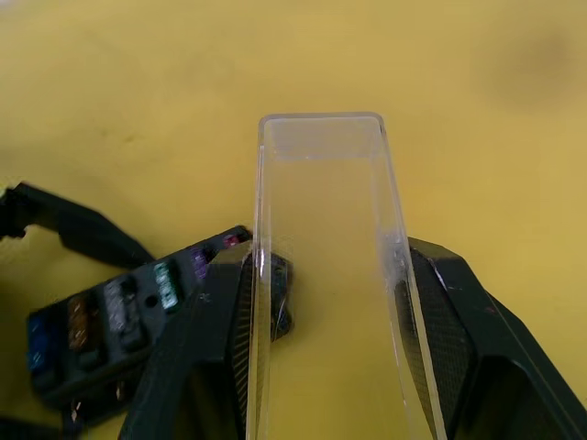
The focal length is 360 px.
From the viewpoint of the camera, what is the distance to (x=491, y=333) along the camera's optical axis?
0.199 ft

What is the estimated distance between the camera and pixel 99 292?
140mm

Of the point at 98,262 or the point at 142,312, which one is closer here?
the point at 142,312

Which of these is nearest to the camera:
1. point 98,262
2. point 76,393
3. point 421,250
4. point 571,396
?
point 571,396

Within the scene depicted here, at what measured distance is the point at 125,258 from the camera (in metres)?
0.17

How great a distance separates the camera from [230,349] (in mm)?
59

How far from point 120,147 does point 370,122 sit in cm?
17.5

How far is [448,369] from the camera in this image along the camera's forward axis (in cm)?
6.5

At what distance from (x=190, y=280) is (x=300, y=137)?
6.9 centimetres

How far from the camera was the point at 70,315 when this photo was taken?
0.13 meters

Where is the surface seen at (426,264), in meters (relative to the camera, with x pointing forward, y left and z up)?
(0.076, -0.028, -0.010)

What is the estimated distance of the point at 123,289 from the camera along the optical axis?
0.456 ft

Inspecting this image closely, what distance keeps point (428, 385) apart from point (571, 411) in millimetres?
22

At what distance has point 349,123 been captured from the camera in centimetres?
11.2

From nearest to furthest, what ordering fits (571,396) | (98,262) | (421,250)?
(571,396)
(421,250)
(98,262)

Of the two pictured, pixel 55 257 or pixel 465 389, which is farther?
pixel 55 257

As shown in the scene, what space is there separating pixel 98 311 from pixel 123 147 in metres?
0.12

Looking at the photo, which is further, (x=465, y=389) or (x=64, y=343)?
(x=64, y=343)

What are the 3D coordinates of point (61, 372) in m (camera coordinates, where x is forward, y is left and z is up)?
(0.124, 0.080, -0.054)

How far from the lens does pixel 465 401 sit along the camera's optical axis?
6.1cm

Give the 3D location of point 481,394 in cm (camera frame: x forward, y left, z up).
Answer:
(6.1, -3.2, -3.0)

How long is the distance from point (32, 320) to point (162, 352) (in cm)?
10.9

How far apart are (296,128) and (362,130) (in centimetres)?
2.1
